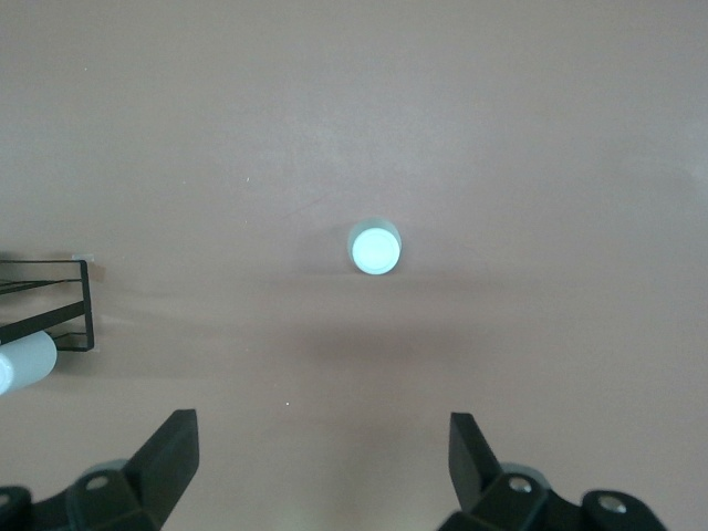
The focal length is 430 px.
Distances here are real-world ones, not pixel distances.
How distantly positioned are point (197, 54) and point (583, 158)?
0.53 meters

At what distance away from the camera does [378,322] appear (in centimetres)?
60.6

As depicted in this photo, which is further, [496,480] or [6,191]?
[6,191]

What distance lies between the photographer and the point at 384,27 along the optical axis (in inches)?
21.58

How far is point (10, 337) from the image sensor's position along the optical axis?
477 mm

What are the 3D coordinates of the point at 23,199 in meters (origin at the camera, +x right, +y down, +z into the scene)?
(-0.462, -0.094, 0.587)

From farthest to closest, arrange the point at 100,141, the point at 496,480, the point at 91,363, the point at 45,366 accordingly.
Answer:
the point at 91,363 → the point at 100,141 → the point at 45,366 → the point at 496,480

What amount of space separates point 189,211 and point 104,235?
0.415 feet

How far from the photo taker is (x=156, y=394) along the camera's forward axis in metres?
0.63

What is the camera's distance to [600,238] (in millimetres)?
584

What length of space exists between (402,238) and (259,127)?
0.24 m

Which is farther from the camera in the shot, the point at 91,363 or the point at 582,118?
the point at 91,363

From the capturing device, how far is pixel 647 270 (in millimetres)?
590

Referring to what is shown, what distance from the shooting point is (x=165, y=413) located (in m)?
0.63

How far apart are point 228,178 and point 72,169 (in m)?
0.22

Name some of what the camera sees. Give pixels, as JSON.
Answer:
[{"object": "rack", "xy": [44, 304]}]

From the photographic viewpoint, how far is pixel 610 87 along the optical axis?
1.820ft

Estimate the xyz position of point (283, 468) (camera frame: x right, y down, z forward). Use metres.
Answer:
(-0.110, 0.303, 0.642)
